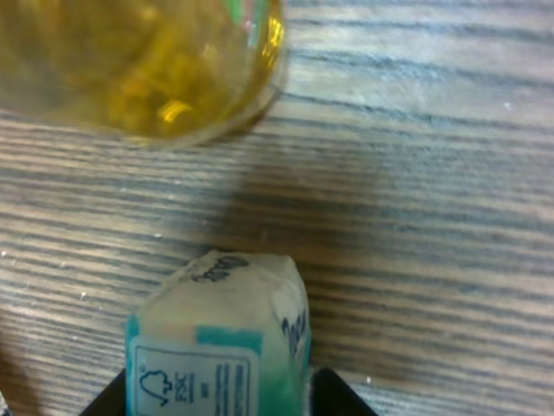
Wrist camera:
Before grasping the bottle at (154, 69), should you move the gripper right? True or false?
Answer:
false
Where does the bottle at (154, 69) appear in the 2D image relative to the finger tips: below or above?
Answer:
above
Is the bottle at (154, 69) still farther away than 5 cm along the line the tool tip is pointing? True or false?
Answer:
false
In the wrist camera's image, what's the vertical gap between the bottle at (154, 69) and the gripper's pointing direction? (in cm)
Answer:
up by 6.5 cm
